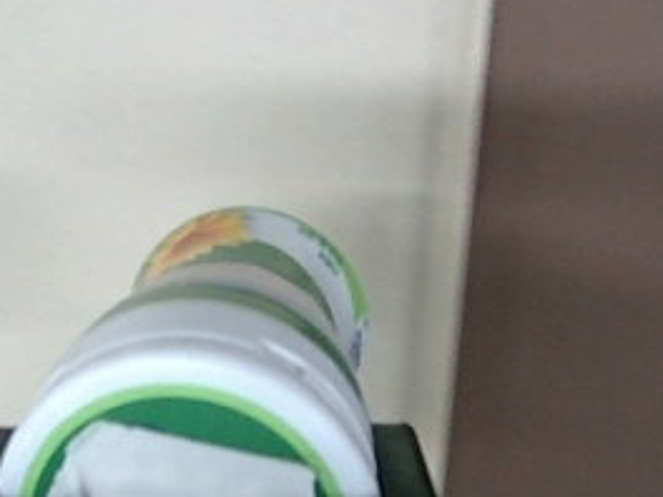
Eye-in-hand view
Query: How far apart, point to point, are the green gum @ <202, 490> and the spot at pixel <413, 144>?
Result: Roughly 19.3 cm in a straight line.
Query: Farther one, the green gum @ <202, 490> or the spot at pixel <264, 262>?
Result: My answer is the spot at pixel <264, 262>.
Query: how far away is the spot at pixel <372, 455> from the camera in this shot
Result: The depth is 13.6 cm.
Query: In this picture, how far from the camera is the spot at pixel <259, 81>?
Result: 29.8 cm or so.
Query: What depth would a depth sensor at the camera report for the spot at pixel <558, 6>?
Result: I'd say 29.7 cm.
